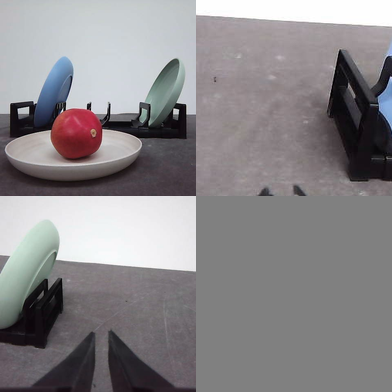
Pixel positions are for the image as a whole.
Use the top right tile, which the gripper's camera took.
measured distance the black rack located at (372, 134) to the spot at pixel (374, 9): 0.503 metres
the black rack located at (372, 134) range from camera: 0.297 metres
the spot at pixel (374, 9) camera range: 0.742 metres
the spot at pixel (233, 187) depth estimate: 0.293 metres
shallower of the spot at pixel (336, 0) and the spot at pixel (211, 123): The spot at pixel (211, 123)
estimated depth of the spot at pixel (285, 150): 0.346 metres
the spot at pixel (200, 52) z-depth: 0.543 metres
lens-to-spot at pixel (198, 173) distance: 0.303 metres
